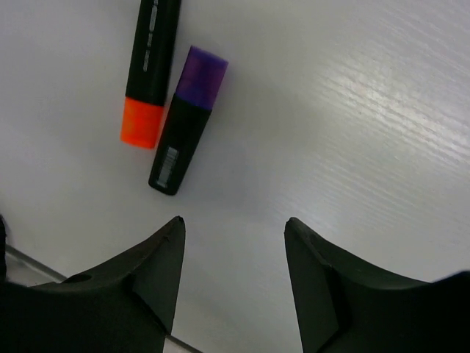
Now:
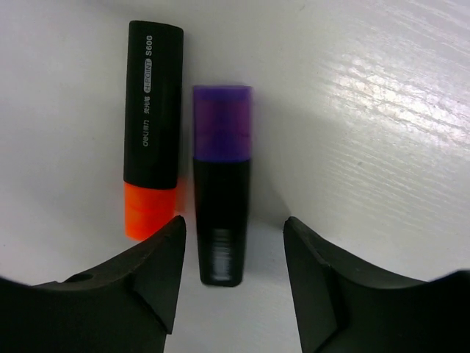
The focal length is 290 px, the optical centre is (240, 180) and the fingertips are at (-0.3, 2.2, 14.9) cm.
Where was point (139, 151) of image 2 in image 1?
[139, 72]
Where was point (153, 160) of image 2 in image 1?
[150, 83]
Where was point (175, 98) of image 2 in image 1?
[170, 45]
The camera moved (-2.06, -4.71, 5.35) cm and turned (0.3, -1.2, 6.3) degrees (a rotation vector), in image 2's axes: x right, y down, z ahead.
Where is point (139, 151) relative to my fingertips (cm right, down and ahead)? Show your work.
In image 1: (139, 72)
Lens distortion: small
Without the rotation = (139, 72) rotated by (-0.3, 1.2, -6.3) degrees = (135, 86)
Shift in y = 86 − 151 = -65 px
Pixels from centre = 86 − 180 = -94 px
Depth = (focal length × move down − pixels from centre × move ahead) ÷ shift = (290 × (-4.71) − (-94) × 5.35) ÷ (-65) = (-1365.9 − (-502.9)) ÷ (-65) = -863 ÷ (-65) = 13.3 cm
Right of the camera = (x − centre x) × depth ÷ focal length = (139 − 240) × 13.3 ÷ 290 = -4.6 cm
Down from the camera = (y − centre y) × depth ÷ focal length = (151 − 180) × 13.3 ÷ 290 = -1.3 cm
From the fingertips = (right, down, depth) − fingertips = (-4.6, -1.3, 13.3) − (-0.3, 2.2, 14.9) = (-4.3, -3.5, -1.6) cm
Would the fingertips close on that exact spot? no
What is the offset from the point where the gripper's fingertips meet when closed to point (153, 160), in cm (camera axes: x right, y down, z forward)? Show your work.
In image 1: (150, 83)
Lens distortion: small
Without the rotation = (150, 83) rotated by (-0.3, 1.2, -6.3) degrees = (147, 95)
Shift in y = 95 − 160 = -65 px
Pixels from centre = 95 − 180 = -85 px
Depth = (focal length × move down − pixels from centre × move ahead) ÷ shift = (290 × (-4.71) − (-85) × 5.35) ÷ (-65) = (-1365.9 − (-454.75)) ÷ (-65) = -911.15 ÷ (-65) = 14.0 cm
Right of the camera = (x − centre x) × depth ÷ focal length = (153 − 240) × 14.0 ÷ 290 = -4.2 cm
Down from the camera = (y − centre y) × depth ÷ focal length = (160 − 180) × 14.0 ÷ 290 = -1.0 cm
From the fingertips = (right, down, depth) − fingertips = (-4.2, -1.0, 14.0) − (-0.3, 2.2, 14.9) = (-3.9, -3.2, -0.9) cm
Would the fingertips close on that exact spot? no
